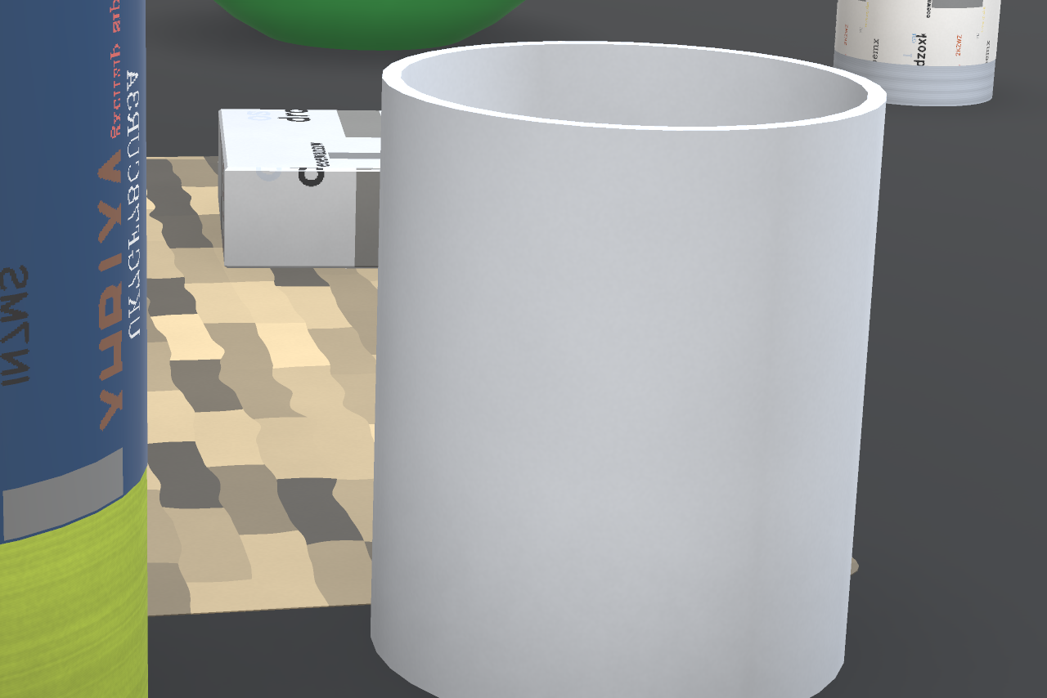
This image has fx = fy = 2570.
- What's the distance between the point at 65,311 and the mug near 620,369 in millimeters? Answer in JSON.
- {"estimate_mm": 84}
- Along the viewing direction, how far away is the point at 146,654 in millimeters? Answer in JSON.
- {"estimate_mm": 403}
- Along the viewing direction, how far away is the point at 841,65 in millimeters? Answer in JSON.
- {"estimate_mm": 965}
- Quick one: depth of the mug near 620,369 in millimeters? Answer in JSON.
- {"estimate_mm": 386}
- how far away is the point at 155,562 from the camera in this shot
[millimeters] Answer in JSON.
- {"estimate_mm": 467}
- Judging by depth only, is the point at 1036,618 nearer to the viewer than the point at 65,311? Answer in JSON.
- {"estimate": false}
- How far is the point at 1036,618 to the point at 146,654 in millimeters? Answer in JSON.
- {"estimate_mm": 160}
